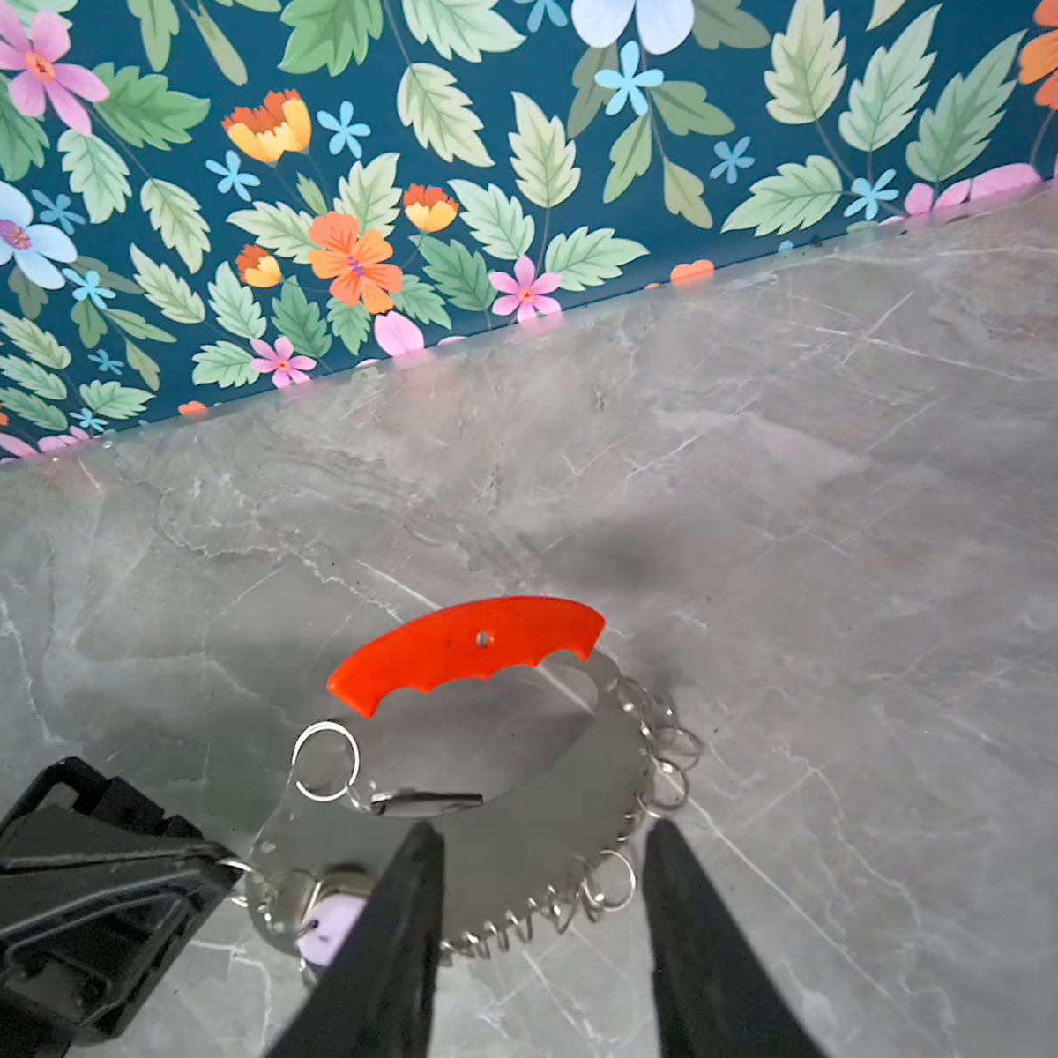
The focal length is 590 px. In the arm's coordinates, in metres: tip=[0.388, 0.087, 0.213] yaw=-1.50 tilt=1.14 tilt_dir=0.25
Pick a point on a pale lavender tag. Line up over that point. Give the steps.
Pale lavender tag: pixel (324, 916)
Where the gripper would land: (706, 928)
Offset right in the image ≈ -0.101 m
Offset up in the image ≈ -0.001 m
Image right, in the arm's axes = (cos(yaw), sin(yaw)) = (cos(-1.50), sin(-1.50)) = (0.071, -0.997)
Image up, in the arm's axes = (-sin(yaw), cos(yaw)) = (0.997, 0.071)
Move = offset right × image right + offset up × image up = -0.101 × (0.071, -0.997) + (-0.001) × (0.997, 0.071) = (-0.008, 0.101) m
Target = tip + move = (0.388, 0.087) + (-0.008, 0.101) = (0.380, 0.188) m
Distance to move = √((-0.008)² + 0.101²) = 0.101 m
Lined up to begin with (within 0.02 m)? 0.101 ≥ 0.02, so no
